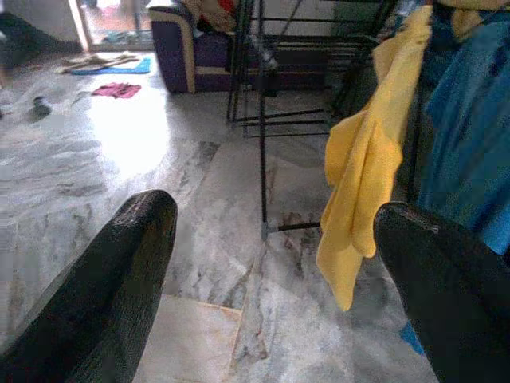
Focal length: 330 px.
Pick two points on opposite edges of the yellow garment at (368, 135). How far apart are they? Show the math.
Real span: about 42.2 cm
Endpoints: (327, 280), (398, 33)
Span in pixels = sqrt((398 - 327)^2 + (280 - 33)^2) = 257 px
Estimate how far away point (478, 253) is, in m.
0.07
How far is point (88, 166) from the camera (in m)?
1.32
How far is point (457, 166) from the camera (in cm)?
58.0
